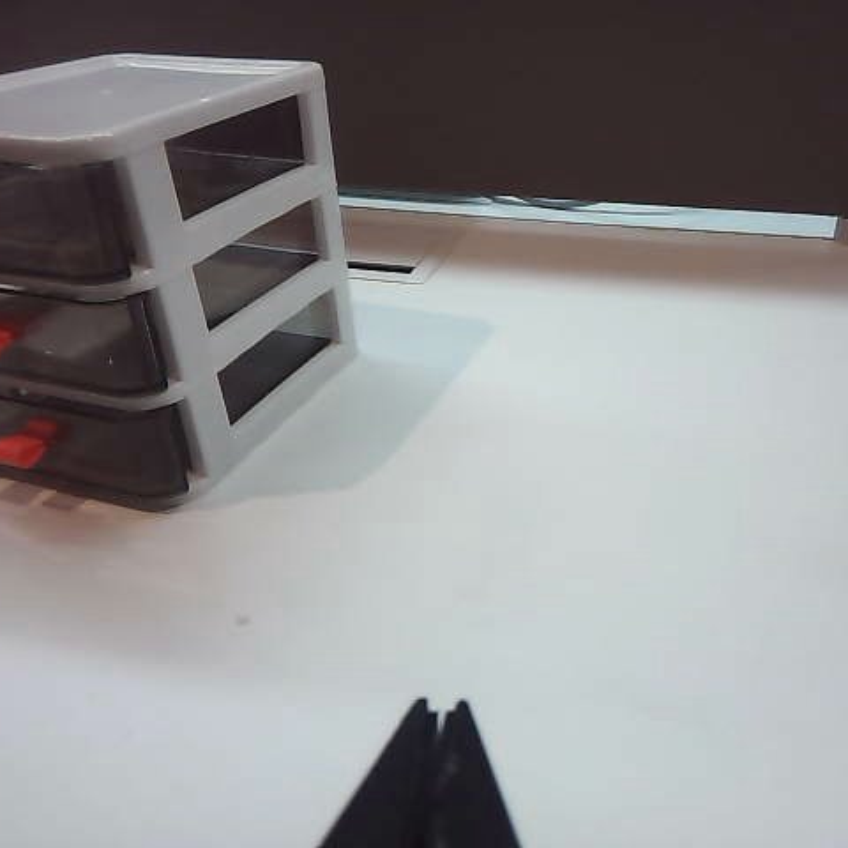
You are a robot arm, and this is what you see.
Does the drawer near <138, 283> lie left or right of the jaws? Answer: Confirmed: left.
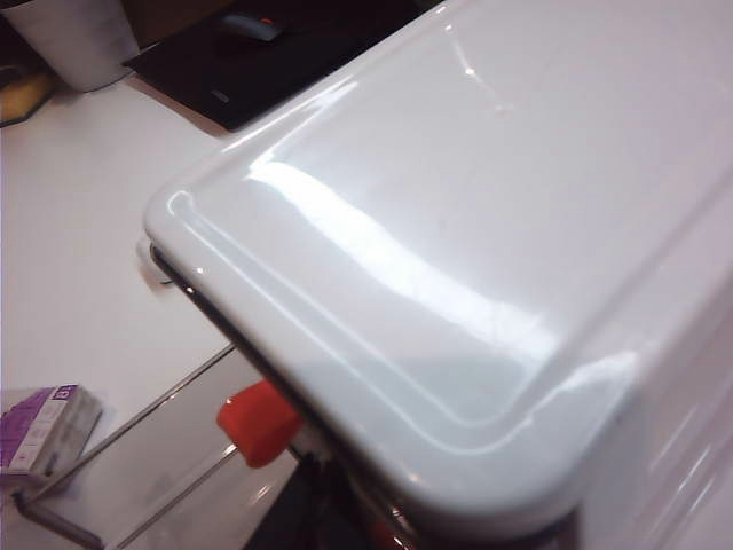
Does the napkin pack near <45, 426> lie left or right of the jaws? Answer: Confirmed: left.
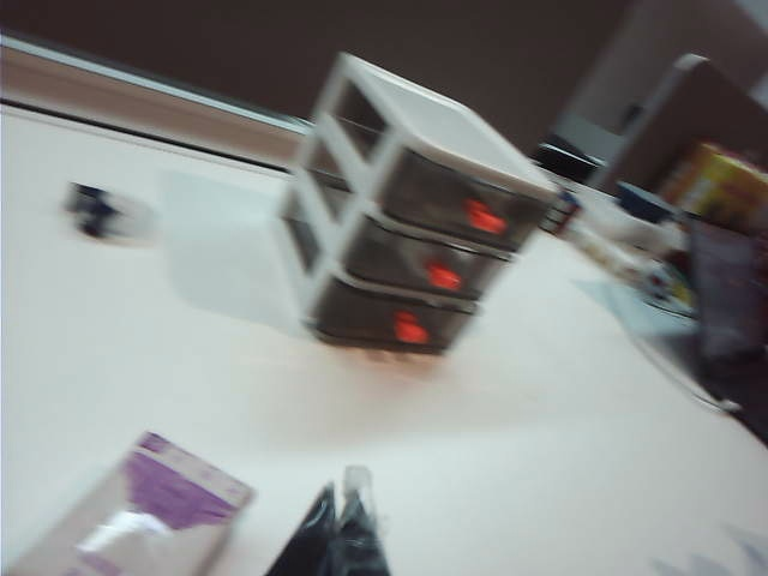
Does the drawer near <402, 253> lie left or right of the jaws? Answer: Confirmed: right.
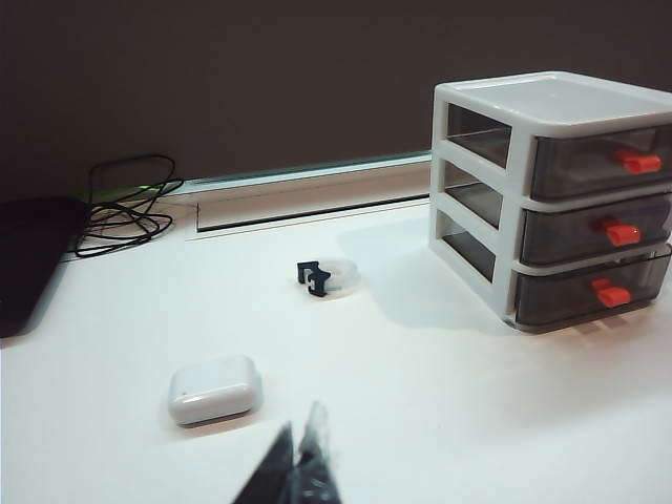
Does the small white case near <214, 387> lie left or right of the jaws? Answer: Confirmed: left.
